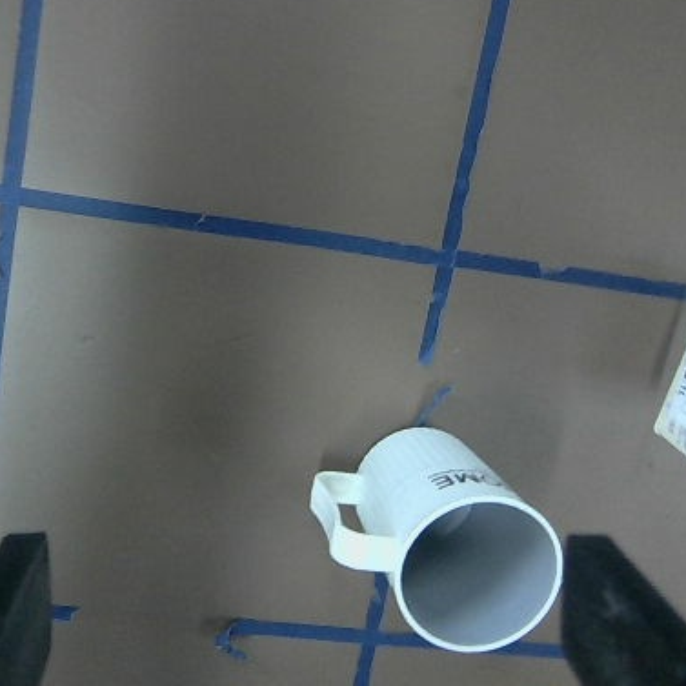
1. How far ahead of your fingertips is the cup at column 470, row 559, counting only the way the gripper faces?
11.4 in
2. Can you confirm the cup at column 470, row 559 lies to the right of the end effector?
yes
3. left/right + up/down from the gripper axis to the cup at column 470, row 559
right: 4.5 in, down: 5.7 in
